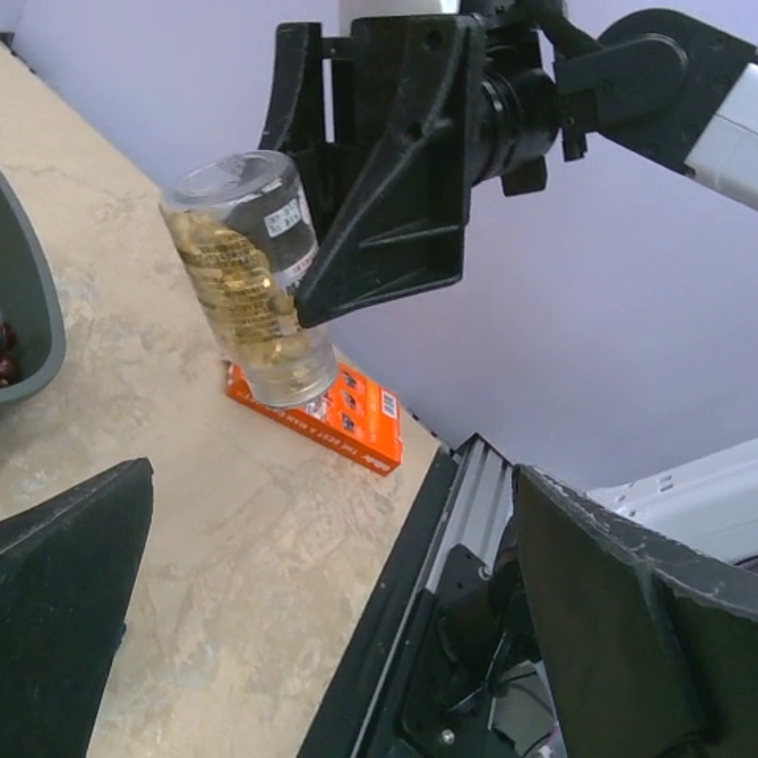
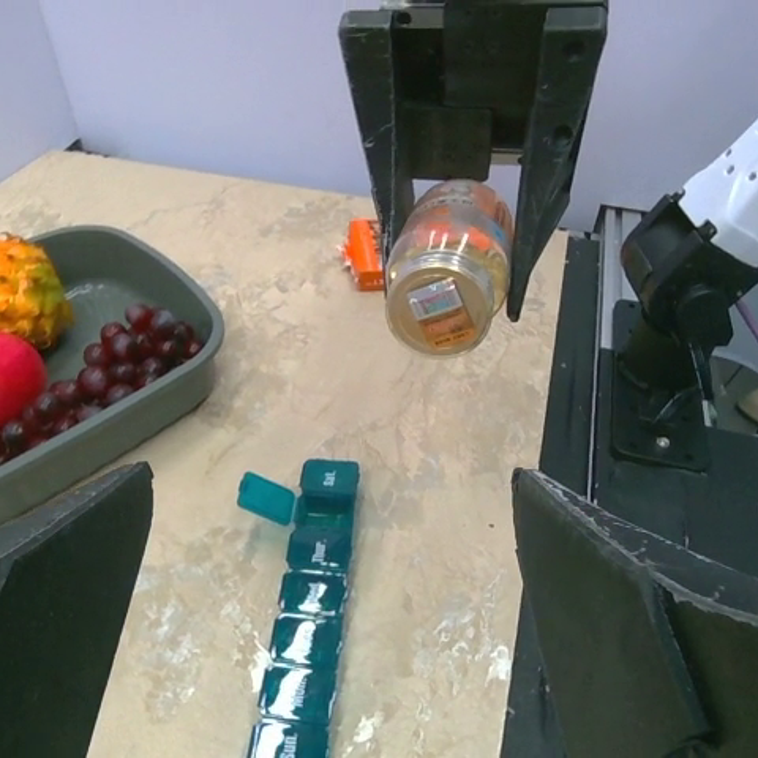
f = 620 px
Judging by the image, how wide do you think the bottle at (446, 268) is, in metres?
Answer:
Roughly 0.049 m
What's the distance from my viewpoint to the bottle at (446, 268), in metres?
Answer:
Roughly 0.221 m
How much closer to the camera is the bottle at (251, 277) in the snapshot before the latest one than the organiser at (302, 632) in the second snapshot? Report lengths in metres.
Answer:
0.132 m
